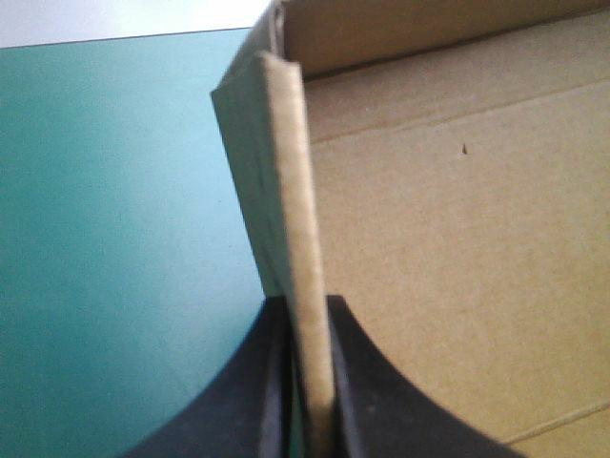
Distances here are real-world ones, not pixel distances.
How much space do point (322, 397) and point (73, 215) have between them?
32.1 centimetres

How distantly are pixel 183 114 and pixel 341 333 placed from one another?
13.67 inches

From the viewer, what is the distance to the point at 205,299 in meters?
0.34

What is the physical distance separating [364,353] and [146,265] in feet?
0.94

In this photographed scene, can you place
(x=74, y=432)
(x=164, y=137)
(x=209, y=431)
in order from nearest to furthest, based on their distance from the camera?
(x=209, y=431), (x=74, y=432), (x=164, y=137)

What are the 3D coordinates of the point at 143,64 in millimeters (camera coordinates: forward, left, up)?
(425, 141, 127)

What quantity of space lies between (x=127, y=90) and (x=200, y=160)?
9.5 cm

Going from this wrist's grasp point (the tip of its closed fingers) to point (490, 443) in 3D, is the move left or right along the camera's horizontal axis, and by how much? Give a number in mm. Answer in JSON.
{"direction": "right", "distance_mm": 22}

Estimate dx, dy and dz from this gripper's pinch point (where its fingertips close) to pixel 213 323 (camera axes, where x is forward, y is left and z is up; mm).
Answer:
(211, 63, -51)

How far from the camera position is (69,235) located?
346 mm

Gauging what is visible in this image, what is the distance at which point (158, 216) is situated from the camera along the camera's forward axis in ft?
1.19

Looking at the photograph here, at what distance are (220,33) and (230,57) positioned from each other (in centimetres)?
3.1

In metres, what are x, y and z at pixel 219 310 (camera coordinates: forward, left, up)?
(0.335, 0.058, -0.075)

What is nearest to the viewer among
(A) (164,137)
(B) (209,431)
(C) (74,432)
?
(B) (209,431)

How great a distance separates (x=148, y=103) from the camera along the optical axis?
0.41m

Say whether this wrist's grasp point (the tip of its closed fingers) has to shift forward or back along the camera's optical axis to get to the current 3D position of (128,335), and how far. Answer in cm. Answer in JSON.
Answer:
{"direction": "forward", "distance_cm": 20.0}

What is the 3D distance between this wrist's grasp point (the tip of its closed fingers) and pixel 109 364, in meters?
0.24

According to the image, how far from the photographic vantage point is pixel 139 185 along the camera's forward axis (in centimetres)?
37.0

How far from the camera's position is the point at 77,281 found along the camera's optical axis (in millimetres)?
331

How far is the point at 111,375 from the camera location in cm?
30.8

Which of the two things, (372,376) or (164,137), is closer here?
(372,376)

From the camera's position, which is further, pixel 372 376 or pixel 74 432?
pixel 74 432

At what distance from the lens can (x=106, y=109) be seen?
0.40 meters

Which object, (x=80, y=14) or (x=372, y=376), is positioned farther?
(x=80, y=14)

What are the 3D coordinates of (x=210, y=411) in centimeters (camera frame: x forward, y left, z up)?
(7.0, 1.4, -3.1)

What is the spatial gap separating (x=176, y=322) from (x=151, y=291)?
2.9 centimetres

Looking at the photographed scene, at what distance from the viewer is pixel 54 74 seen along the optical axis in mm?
407
